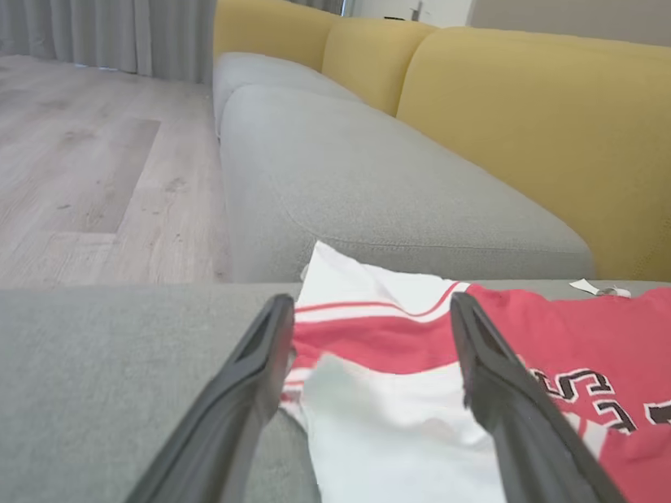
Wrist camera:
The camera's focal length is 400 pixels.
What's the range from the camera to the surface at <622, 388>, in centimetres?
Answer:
It's 23.2 centimetres away.
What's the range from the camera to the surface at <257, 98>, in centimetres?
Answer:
It's 112.7 centimetres away.
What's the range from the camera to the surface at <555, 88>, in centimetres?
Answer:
It's 80.8 centimetres away.
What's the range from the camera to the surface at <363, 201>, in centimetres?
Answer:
It's 54.4 centimetres away.
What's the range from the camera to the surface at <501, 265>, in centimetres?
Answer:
It's 54.9 centimetres away.
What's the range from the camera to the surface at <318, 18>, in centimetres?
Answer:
It's 242.1 centimetres away.
